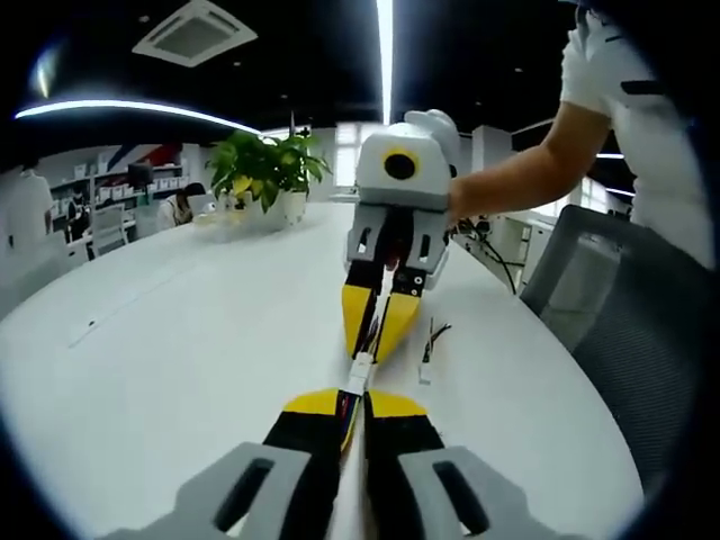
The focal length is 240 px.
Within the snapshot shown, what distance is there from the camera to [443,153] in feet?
0.542

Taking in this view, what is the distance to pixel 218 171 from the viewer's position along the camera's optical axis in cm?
55.8

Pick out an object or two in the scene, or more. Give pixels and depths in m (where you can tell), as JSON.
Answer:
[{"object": "white table", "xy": [170, 326], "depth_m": 0.196}, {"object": "spare cable", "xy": [429, 349]}]

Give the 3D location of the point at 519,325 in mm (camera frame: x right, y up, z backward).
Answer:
(188, -55, -227)

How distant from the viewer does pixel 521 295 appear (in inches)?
12.00

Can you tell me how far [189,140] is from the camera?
383.5 cm

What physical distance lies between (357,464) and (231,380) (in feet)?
0.356

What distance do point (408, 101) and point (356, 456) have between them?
4.764 metres

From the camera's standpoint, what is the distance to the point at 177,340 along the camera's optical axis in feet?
0.585

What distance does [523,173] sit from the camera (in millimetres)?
238

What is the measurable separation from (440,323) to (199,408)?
0.233 metres

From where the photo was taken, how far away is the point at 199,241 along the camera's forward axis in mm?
569

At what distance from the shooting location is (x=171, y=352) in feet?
0.528

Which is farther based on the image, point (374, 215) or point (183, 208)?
point (183, 208)

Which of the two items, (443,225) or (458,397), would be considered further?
(443,225)

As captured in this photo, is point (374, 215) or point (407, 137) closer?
point (407, 137)

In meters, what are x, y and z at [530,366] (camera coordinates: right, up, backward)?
(0.157, -0.080, -0.163)

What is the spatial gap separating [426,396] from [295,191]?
644 millimetres
